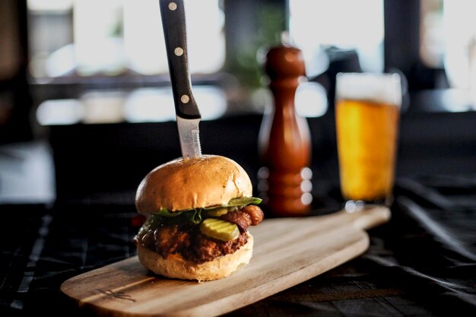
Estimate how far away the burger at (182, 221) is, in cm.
73.1
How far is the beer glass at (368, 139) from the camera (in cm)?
100.9
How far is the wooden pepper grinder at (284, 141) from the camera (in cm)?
96.7
